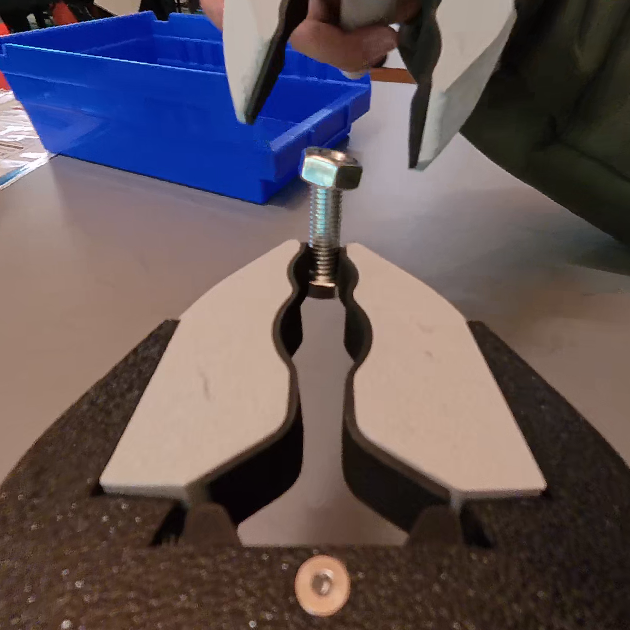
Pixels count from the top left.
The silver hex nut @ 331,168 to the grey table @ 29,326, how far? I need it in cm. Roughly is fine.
That's roughly 23 cm.

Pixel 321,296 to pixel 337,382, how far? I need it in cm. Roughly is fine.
That's roughly 10 cm.

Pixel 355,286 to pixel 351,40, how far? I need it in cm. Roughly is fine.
That's roughly 14 cm.

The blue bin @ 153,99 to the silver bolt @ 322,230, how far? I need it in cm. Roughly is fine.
That's roughly 28 cm.

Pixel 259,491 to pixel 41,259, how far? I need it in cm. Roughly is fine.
That's roughly 30 cm.

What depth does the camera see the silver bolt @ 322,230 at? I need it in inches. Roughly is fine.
Roughly 5 in from the viewpoint.

